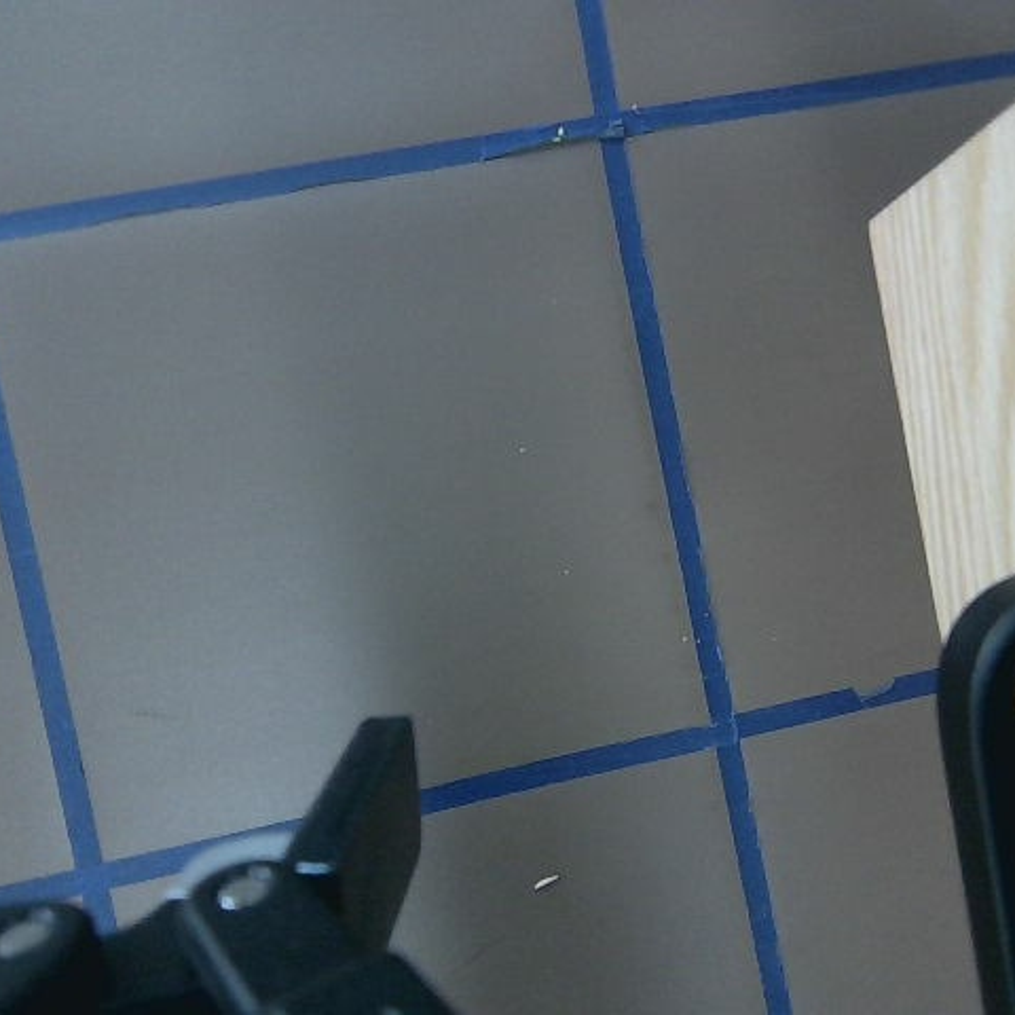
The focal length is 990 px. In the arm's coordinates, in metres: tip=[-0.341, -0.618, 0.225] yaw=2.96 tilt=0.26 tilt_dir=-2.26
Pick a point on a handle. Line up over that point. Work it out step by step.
Handle: at (1005, 741)
Going straight down, the gripper lands at: (611, 620)
Error right in the image ≈ 0.039 m
Error up in the image ≈ 0.004 m
Image right, in the arm's axes = (cos(yaw), sin(yaw)) = (cos(2.96), sin(2.96)) = (-0.984, 0.181)
Image up, in the arm's axes = (-sin(yaw), cos(yaw)) = (-0.181, -0.984)
Move = error right · image right + error up · image up = 0.039 · (-0.984, 0.181) + 0.004 · (-0.181, -0.984) = (-0.039, 0.003) m
Target = tip + move = (-0.341, -0.618) + (-0.039, 0.003) = (-0.380, -0.615) m
Length of the move = √((-0.039)² + 0.003²) = 0.039 m
Lined up already (within 0.02 m)? 0.039 ≥ 0.02, so no
